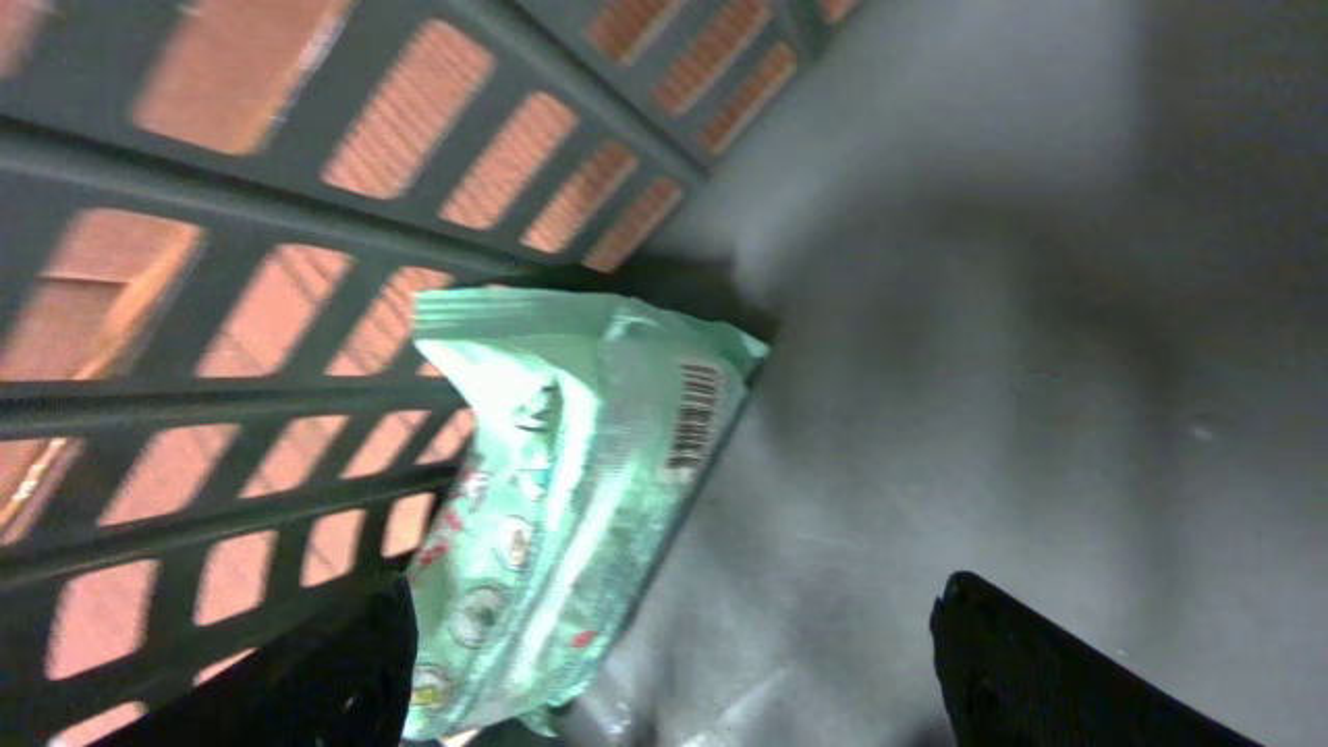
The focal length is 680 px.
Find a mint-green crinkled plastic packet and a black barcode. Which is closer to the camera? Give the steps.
Mint-green crinkled plastic packet: at (596, 380), depth ≈ 12.8 cm
Black barcode: at (702, 380), depth ≈ 14.9 cm
Compare the depths: 12.8 < 14.9
Closer: mint-green crinkled plastic packet
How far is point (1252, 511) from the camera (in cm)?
13.9
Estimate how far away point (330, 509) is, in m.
0.147
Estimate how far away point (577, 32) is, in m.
0.097
